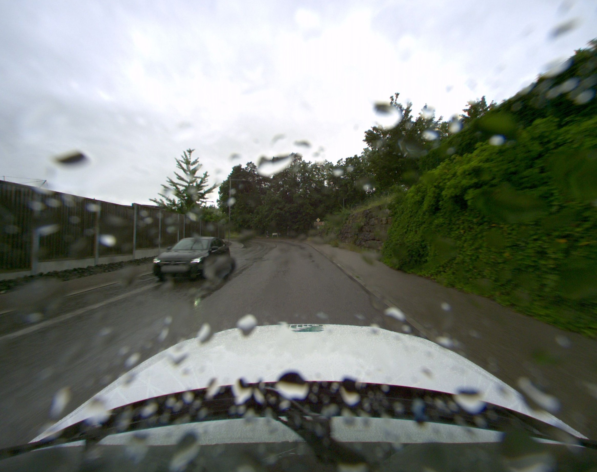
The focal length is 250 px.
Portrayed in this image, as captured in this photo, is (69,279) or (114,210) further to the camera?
(114,210)

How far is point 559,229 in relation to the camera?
421 centimetres

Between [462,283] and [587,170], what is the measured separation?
3012 millimetres

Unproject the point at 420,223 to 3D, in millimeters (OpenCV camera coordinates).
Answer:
(4428, -445, 8993)

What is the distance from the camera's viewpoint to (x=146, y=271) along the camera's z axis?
10.0 metres

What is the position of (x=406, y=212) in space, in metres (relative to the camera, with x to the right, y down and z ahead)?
(4.57, -0.99, 10.44)

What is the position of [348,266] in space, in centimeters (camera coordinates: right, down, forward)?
(208, 123, 1030)

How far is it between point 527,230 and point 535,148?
171cm

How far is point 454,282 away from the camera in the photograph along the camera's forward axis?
6106 millimetres

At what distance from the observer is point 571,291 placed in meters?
3.62

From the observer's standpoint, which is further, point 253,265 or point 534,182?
point 253,265

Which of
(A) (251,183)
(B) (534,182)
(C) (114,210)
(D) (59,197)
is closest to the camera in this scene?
(B) (534,182)

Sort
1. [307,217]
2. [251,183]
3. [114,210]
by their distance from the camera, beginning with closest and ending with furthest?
1. [114,210]
2. [307,217]
3. [251,183]

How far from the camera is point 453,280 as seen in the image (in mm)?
6217

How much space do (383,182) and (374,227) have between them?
36.3 ft

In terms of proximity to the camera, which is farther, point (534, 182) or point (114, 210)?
point (114, 210)

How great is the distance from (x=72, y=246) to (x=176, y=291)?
4.99 m

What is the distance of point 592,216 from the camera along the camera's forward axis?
372 centimetres

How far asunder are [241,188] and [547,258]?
71.1 meters

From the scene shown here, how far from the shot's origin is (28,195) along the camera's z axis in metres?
8.16

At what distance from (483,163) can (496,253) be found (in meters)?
2.10

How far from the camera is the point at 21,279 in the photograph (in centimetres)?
776

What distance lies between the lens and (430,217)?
8.31m
